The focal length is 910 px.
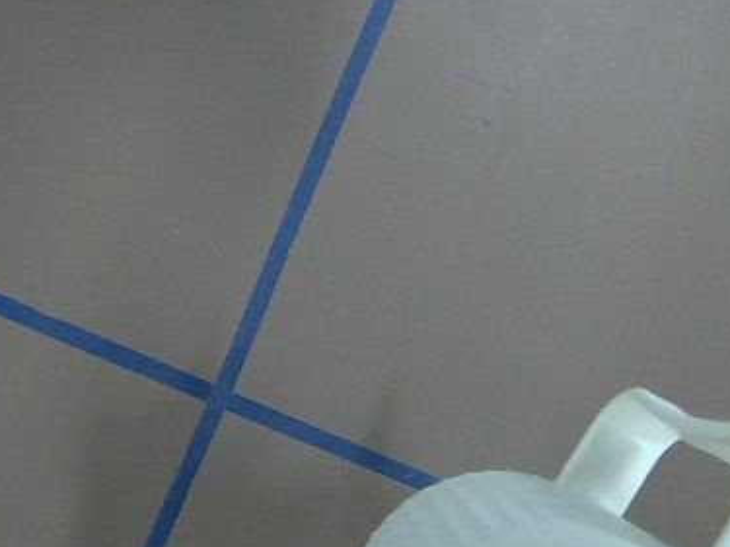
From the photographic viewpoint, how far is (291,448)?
465 mm

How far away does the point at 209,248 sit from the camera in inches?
17.96

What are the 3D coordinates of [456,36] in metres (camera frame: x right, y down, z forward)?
(0.047, -0.124, 0.484)

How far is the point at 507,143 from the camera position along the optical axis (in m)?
0.490

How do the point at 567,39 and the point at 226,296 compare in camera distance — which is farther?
the point at 567,39

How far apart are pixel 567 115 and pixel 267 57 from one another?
0.535 ft

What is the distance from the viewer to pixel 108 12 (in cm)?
44.6

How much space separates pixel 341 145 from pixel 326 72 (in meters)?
0.037

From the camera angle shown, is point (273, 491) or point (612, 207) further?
point (612, 207)

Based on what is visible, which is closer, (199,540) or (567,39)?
(199,540)

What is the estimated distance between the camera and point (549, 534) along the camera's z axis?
0.170m

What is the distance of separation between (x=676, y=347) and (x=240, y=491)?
253mm

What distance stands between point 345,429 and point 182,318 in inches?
4.05

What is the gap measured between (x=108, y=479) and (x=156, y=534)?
0.123ft

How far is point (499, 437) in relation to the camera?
0.490m

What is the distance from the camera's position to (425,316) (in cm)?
48.1

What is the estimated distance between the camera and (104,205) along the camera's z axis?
1.460ft

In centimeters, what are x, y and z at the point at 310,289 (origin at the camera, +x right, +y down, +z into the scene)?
(-2.8, 0.8, 46.7)

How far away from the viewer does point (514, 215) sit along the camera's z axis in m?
0.491

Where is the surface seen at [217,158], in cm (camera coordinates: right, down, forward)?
(-7.5, -5.8, 45.7)

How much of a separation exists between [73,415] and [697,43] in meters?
0.388
